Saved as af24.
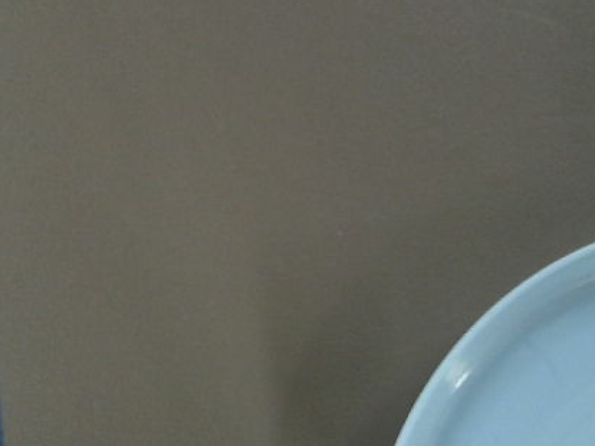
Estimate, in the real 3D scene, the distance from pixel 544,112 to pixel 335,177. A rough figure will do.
Just about 6 cm.

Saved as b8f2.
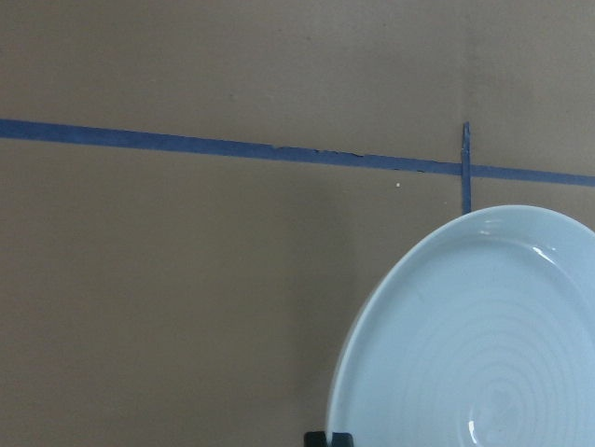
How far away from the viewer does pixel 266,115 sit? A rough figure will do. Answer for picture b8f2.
Depth: 28 cm.

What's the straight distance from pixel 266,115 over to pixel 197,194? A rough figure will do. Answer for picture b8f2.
About 7 cm apart.

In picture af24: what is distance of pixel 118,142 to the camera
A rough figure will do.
Estimated at 18 cm.

